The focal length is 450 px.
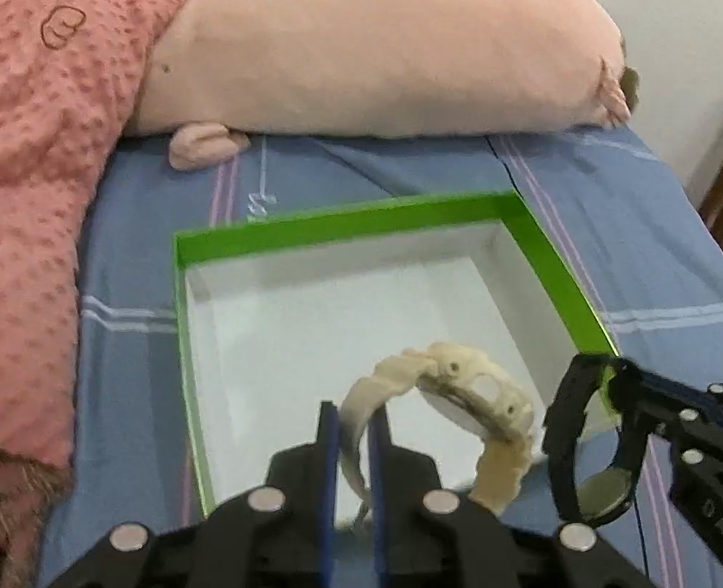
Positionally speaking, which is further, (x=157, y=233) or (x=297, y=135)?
(x=297, y=135)

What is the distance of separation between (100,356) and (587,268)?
0.454 m

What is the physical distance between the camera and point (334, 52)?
399 mm

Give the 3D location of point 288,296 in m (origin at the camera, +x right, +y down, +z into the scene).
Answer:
(-0.058, 0.002, 0.351)

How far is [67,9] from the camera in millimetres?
296

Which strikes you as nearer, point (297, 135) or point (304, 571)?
point (304, 571)

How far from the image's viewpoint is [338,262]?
14.08 inches

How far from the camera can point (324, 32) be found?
0.393m

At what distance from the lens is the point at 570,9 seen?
0.425 meters

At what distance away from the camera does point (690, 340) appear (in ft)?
1.246

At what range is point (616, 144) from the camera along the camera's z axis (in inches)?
23.15

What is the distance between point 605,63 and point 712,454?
0.530 metres

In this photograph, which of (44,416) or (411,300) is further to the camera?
(411,300)

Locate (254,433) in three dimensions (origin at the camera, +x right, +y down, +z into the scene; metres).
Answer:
(-0.072, 0.094, 0.284)

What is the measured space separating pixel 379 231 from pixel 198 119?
239mm

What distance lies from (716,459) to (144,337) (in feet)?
1.152

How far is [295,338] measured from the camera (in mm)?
331

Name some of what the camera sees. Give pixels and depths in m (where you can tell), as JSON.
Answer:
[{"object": "blue bedsheet", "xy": [639, 218], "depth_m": 0.481}, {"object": "long pink plush", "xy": [386, 52], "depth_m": 0.402}, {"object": "cream watch", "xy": [465, 406]}, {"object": "green-rimmed white box", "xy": [350, 233], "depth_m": 0.334}, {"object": "black watch", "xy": [581, 435]}]
